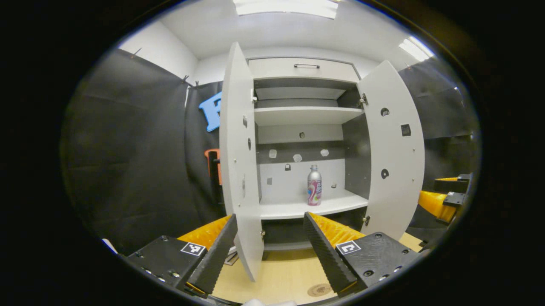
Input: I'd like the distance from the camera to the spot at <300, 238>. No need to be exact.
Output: 20in
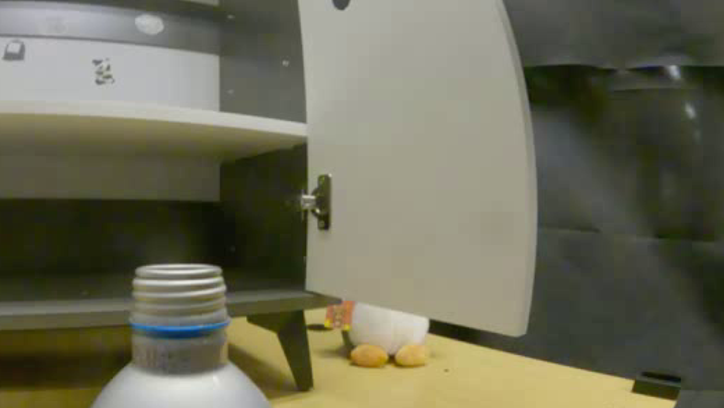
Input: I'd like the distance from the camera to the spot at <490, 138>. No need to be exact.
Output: 12in
